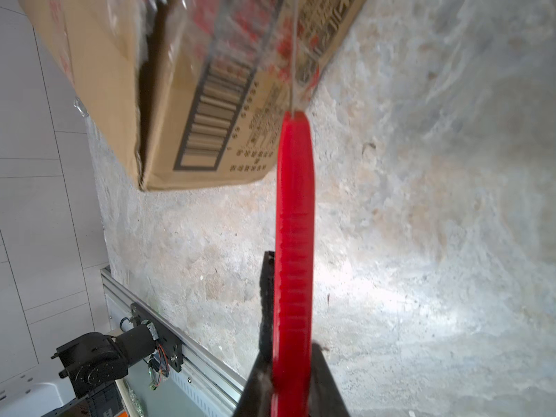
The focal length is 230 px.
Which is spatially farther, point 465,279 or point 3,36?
point 3,36

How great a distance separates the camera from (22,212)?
55.4 cm

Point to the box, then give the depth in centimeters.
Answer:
[165, 90], 12.5 centimeters

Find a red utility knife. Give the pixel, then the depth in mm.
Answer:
(294, 235), 69 mm

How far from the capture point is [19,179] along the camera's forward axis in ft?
1.795

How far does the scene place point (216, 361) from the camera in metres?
0.379

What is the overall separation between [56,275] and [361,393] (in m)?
0.764

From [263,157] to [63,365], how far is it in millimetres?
474

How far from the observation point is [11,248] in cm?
54.6

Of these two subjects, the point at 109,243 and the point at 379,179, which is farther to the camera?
the point at 109,243

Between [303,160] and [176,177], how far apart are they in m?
0.120

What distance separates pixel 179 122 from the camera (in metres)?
0.139

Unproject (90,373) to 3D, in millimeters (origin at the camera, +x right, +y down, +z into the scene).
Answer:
(-311, 256, 379)

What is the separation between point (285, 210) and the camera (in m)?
0.070

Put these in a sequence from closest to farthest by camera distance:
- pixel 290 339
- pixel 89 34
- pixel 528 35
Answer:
pixel 290 339 < pixel 528 35 < pixel 89 34

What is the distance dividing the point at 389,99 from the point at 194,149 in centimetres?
14.4

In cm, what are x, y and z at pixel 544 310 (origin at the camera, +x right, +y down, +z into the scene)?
(16.5, 5.8, 13.6)

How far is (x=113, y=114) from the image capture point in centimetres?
15.4

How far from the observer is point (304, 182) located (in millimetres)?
70
